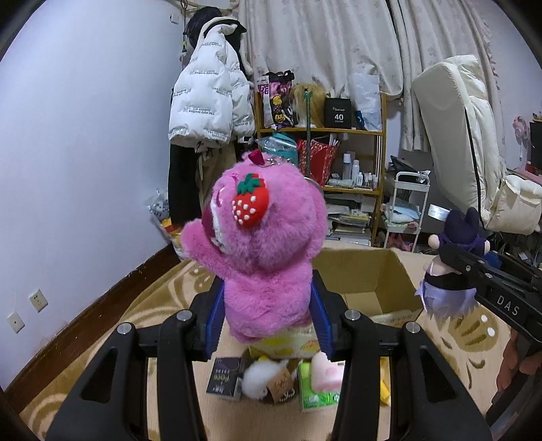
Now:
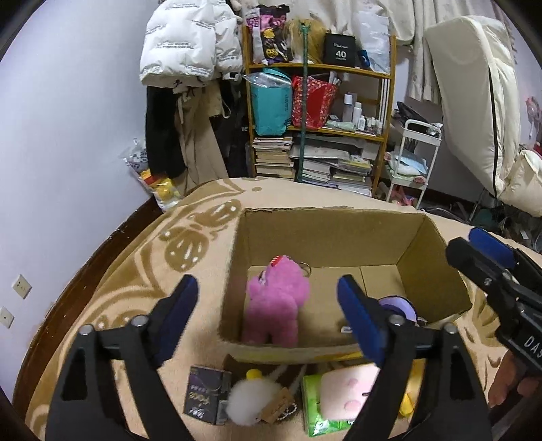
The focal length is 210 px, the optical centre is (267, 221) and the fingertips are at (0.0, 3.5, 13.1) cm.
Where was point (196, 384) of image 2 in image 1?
[219, 368]
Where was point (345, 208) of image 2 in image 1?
[326, 250]
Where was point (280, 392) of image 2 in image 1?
[282, 369]
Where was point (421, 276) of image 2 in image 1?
[395, 300]
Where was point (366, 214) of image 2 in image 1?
[342, 253]
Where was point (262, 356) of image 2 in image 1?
[269, 345]
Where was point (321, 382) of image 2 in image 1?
[312, 361]
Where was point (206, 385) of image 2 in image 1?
[227, 367]
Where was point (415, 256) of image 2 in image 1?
[386, 283]
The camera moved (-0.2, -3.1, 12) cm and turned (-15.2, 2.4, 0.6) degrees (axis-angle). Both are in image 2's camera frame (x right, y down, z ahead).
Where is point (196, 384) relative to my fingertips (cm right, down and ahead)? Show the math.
In image 1: (219, 368)
Lens distortion: too large to triangulate
Estimated depth: about 15.8 cm
Right of the camera: about -7.4 cm
Down from the camera: about 17.0 cm
Offset = (right, down, depth) - fingertips = (-7.4, 17.0, 15.8) - (0.0, 3.5, 13.1) = (-7.4, 13.5, 2.7) cm
Would closing now pinch that exact spot? no
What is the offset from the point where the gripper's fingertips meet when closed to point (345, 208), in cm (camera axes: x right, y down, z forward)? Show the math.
In image 1: (326, 250)
Lens distortion: small
Corrected for the turn = (326, 250) rotated by (15.2, -2.4, -0.6) degrees = (317, 193)
Shift in x = 317 - 345 = -28 px
Pixels from centre = 317 - 267 = 50 px
Depth = (focal length * move right - pixels from centre * move ahead) / shift = (210 * (-0.2) - 50 * 12) / (-28) = (-42 - 600) / (-28) = -642 / (-28) = 22.9 cm
Right of the camera: about 8.9 cm
Down from the camera: about -1.5 cm
Offset = (right, down, depth) - fingertips = (8.9, -1.5, 22.9) - (0.0, 3.5, 13.1) = (8.9, -5.0, 9.8) cm
Would closing now pinch that exact spot? no
